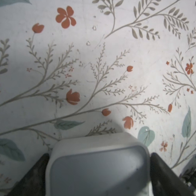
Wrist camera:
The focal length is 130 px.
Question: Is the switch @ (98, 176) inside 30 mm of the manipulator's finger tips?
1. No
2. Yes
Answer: 2. Yes

